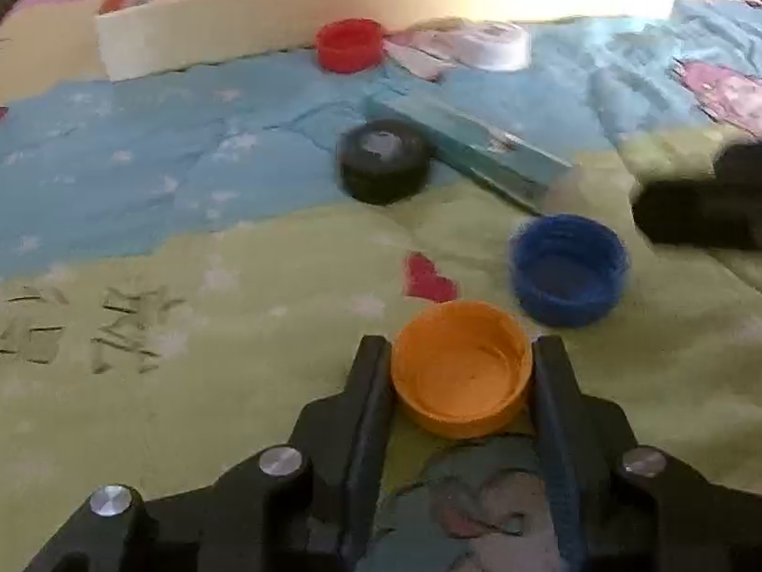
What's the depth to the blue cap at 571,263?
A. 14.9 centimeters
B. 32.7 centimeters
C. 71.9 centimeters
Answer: A
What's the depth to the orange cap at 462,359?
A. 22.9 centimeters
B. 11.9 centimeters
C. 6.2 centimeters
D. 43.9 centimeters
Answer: B
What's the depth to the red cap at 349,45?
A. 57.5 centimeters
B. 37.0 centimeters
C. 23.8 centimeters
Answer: C
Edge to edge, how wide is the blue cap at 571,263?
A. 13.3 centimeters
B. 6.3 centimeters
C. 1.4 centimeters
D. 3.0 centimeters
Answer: D
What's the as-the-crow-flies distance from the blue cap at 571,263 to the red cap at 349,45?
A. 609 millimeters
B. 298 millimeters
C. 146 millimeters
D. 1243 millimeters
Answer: C
